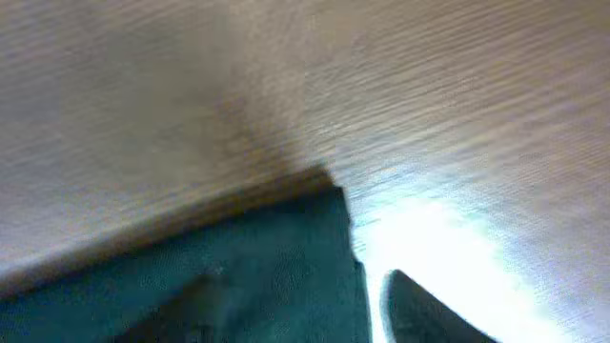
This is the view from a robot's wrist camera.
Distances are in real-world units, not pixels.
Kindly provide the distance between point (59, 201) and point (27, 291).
~4.0 cm

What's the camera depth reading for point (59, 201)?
~11.9 cm

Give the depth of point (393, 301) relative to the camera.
~8.7 cm

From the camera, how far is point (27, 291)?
~12.4 cm

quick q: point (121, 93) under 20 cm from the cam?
yes

